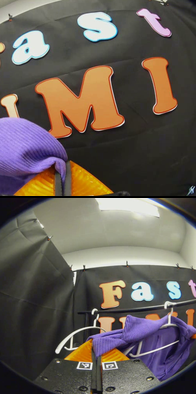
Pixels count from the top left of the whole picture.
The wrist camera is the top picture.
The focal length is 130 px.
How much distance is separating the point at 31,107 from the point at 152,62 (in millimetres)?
669

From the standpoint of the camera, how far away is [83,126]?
0.555 m

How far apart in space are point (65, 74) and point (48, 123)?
0.925 ft

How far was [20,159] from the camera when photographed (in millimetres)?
79

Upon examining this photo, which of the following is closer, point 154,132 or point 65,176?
point 65,176

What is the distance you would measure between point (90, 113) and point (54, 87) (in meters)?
0.218

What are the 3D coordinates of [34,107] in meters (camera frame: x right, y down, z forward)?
(-0.303, 0.049, 0.545)

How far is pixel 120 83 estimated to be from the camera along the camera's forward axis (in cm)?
57.4

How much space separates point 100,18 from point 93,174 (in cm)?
102.0

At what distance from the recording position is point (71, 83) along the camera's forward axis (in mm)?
559

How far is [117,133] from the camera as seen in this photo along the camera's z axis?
22.41 inches

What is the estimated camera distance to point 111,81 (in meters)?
0.572

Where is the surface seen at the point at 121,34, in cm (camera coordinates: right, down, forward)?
(15.4, -39.1, 60.1)

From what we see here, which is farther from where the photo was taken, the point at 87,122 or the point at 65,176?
the point at 87,122

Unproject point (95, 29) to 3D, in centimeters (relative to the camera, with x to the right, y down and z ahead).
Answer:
(1.7, -43.5, 61.4)

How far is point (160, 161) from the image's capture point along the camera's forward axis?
0.591 metres

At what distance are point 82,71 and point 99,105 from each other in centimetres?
19.2

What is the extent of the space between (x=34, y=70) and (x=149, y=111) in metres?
0.618

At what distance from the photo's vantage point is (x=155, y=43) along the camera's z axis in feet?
1.970

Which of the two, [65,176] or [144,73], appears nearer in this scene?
[65,176]

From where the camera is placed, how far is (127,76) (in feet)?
1.897
